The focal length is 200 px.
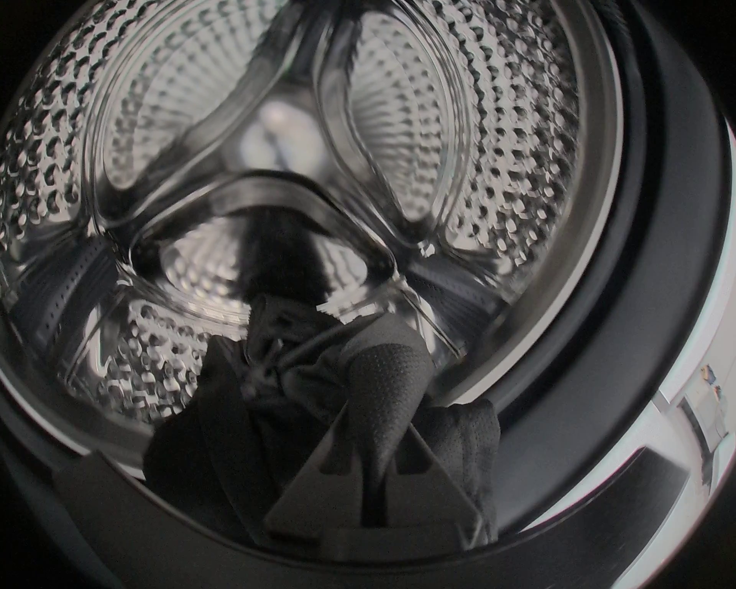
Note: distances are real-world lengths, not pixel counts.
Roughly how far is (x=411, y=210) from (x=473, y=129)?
0.15m

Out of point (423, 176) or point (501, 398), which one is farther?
point (423, 176)

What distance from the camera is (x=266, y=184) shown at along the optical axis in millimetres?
174

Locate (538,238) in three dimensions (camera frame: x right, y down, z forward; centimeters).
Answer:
(18.8, -6.2, 17.3)

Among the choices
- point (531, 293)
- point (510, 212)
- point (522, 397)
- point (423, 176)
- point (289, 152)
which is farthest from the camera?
point (423, 176)

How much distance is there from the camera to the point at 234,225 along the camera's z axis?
191 millimetres

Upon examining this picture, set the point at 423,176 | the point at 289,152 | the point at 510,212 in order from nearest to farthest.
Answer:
the point at 289,152 → the point at 510,212 → the point at 423,176

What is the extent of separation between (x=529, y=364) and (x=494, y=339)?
0.101ft

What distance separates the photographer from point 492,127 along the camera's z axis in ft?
0.59

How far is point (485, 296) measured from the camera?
191mm

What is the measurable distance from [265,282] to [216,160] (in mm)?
160

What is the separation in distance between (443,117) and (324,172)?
0.19 meters

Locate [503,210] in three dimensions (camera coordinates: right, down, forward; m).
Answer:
(0.170, -0.105, 0.207)

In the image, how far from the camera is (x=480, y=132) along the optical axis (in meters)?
0.20

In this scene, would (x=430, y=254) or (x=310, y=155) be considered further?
(x=430, y=254)

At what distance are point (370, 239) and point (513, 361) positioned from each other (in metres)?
0.23

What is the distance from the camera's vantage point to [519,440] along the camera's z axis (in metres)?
0.07

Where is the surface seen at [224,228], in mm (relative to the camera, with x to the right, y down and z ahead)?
(-161, -74, 189)

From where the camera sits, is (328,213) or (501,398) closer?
(501,398)

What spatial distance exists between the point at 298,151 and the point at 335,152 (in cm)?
3.9

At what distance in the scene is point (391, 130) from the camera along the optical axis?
198 millimetres

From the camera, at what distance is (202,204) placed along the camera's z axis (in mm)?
160

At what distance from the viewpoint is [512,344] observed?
0.332 ft
